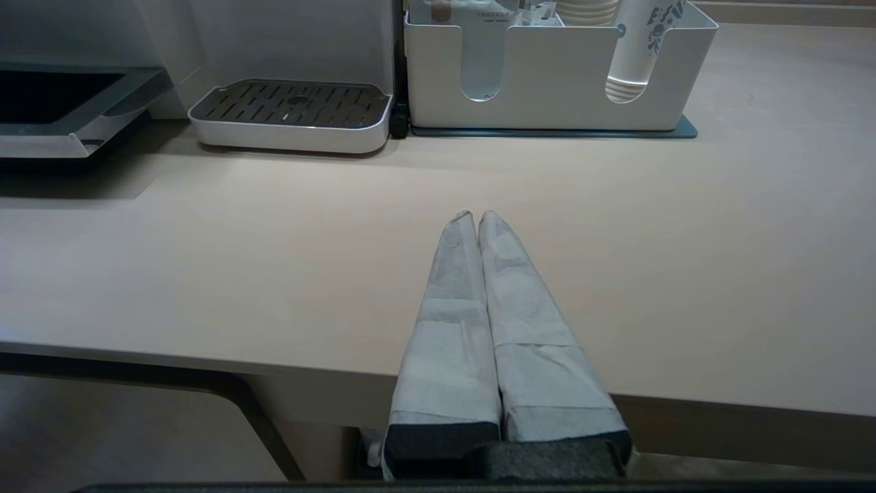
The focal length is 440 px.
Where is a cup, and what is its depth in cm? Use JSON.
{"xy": [652, 19], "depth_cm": 39.5}
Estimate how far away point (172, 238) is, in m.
0.34
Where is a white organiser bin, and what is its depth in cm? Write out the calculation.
Location: (551, 96)
Edge pixels: (561, 27), (566, 129)
Span in pixels = sqrt((566 - 561)**2 + (129 - 27)**2) = 102 px
Real span ~ 10.0 cm
Depth = focal length * real span / span in pixels = 440 * 10.0 / 102 = 43.1 cm
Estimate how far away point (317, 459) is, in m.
0.47
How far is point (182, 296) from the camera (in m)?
0.30
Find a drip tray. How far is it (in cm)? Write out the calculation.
Location: (296, 115)
Edge pixels: (190, 110), (388, 120)
Span in pixels = sqrt((388 - 190)**2 + (120 - 110)**2) = 198 px
Real span ~ 19.3 cm
Depth = focal length * real span / span in pixels = 440 * 19.3 / 198 = 42.9 cm
